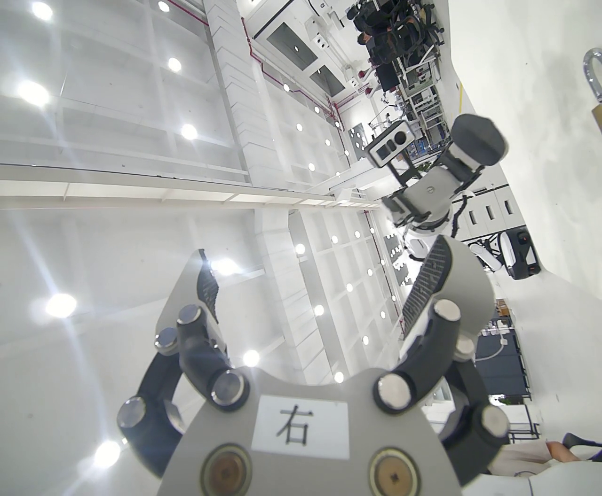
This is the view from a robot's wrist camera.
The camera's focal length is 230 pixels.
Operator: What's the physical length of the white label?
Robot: Roughly 22 millimeters.
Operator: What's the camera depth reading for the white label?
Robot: It's roughly 53 millimeters from the lens.
